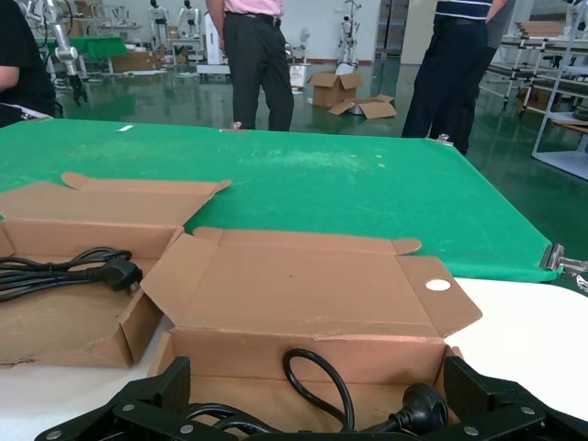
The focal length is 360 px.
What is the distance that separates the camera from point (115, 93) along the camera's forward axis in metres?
4.340

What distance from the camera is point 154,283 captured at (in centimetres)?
33.8

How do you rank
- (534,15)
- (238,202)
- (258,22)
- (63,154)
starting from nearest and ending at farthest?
1. (238,202)
2. (63,154)
3. (258,22)
4. (534,15)

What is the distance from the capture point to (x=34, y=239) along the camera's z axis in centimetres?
46.7

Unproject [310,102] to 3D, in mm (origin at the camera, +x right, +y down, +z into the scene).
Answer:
(177, -1377, 4139)

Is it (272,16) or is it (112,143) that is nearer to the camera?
(112,143)

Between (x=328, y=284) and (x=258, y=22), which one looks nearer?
(x=328, y=284)

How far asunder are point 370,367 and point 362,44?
6.611 m

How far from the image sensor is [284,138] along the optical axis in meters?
0.911

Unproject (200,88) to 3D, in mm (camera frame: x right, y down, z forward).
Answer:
(-1284, -1807, 4855)

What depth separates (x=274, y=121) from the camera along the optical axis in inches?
81.40

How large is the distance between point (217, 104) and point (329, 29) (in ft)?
10.151

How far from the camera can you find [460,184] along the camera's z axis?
2.239 ft

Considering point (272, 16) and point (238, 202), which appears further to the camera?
point (272, 16)

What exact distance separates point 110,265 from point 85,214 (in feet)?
0.426

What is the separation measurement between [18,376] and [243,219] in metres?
0.319

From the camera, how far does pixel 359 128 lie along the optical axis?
315.9 centimetres

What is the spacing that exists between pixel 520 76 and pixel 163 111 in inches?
146.45

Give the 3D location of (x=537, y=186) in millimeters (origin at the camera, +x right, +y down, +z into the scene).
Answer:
(1517, -221, 2239)

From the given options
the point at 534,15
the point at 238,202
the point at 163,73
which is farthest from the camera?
the point at 163,73

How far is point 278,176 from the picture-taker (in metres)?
0.697

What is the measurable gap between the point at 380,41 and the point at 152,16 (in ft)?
12.550

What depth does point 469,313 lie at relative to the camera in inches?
13.31
